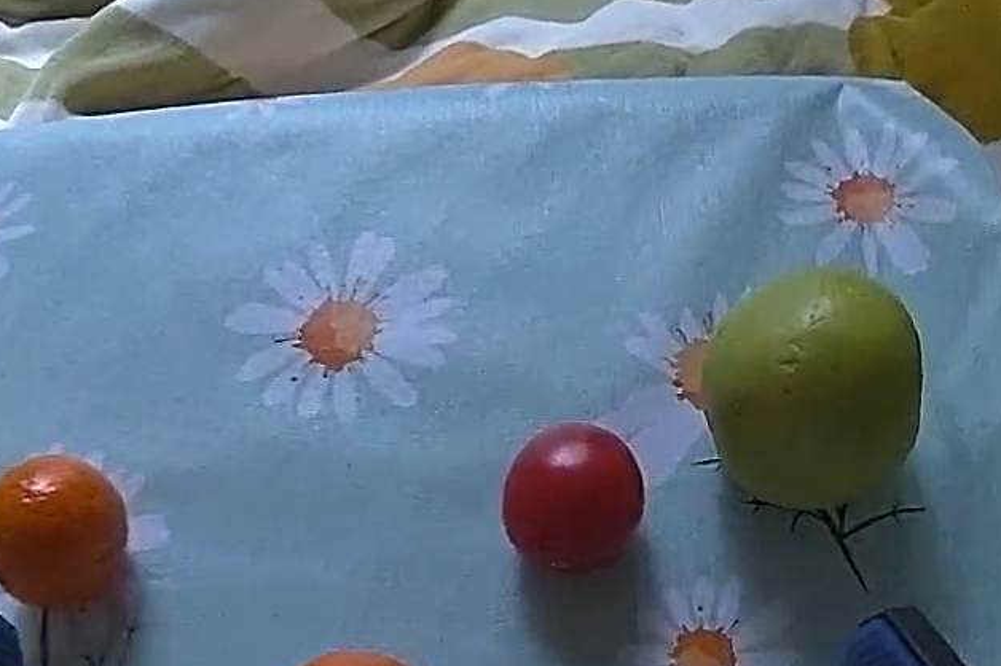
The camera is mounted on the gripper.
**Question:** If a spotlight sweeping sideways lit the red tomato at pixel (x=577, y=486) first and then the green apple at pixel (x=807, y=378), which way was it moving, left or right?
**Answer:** Right.

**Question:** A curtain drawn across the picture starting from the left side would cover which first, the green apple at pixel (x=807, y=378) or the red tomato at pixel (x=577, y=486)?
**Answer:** The red tomato.

